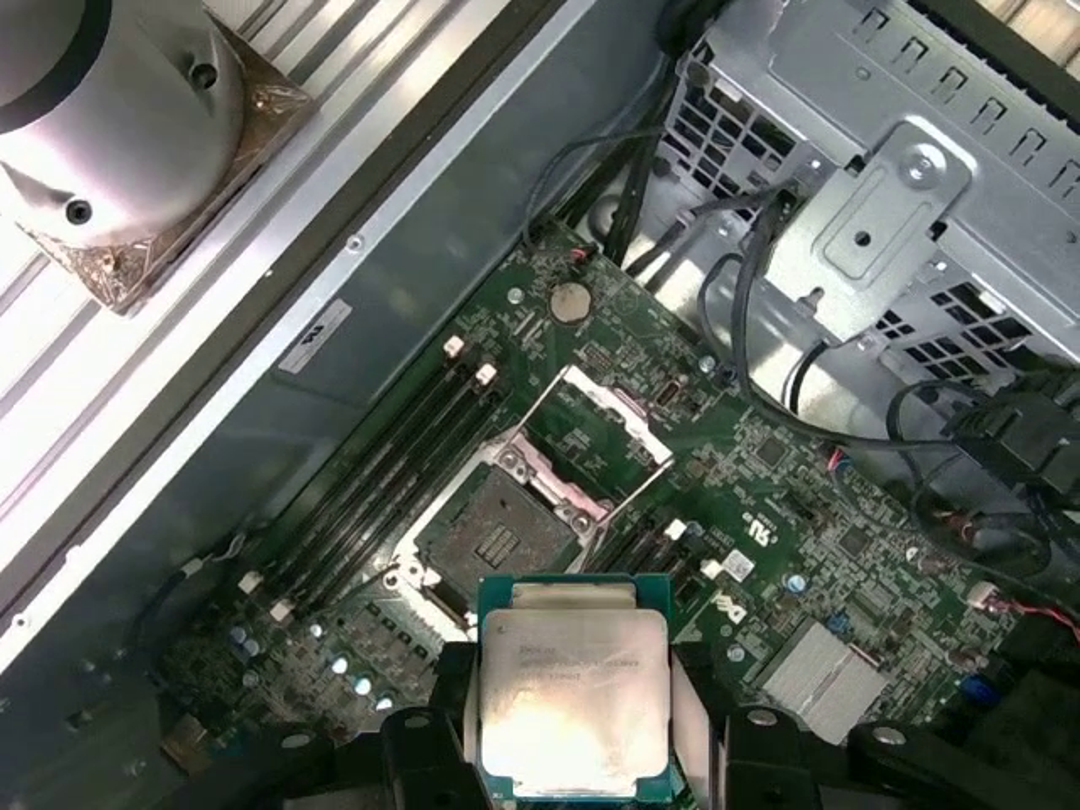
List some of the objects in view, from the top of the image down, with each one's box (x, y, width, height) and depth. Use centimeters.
silver cylindrical robot base: [0, 0, 243, 246], 29.0 cm
green motherboard: [157, 230, 852, 518], 33.1 cm

